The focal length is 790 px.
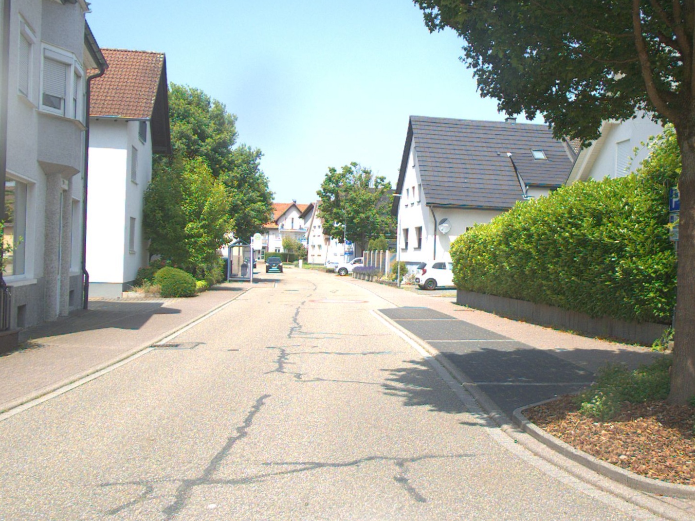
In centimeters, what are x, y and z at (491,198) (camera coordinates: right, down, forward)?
(812, -336, 4393)

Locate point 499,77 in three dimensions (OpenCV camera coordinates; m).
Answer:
(1.71, -1.96, 8.74)

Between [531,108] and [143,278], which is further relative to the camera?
[143,278]

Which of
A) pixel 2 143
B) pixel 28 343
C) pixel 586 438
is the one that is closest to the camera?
pixel 586 438

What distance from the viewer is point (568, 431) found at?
6634mm

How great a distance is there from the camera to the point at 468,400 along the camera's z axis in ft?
29.2

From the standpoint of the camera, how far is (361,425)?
25.1ft

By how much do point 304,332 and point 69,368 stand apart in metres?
6.63

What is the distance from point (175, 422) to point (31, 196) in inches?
402

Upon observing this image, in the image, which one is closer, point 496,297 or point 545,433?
point 545,433

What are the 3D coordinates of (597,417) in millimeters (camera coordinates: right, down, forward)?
(2275, 1366, 7034)

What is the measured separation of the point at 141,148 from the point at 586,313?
2282 centimetres

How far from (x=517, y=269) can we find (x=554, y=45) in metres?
14.0

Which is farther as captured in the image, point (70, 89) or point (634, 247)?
point (70, 89)

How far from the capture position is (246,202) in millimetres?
50058

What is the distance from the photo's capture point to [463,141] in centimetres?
4719

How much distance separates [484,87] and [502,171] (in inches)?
1481

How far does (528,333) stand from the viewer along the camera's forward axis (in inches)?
668

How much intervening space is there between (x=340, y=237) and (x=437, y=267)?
39.0 metres

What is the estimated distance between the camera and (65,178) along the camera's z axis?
17.9 meters

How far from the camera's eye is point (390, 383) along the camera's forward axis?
10.2 m

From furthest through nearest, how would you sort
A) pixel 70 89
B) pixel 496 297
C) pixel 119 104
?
pixel 119 104
pixel 496 297
pixel 70 89

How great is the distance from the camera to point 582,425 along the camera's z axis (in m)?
6.84
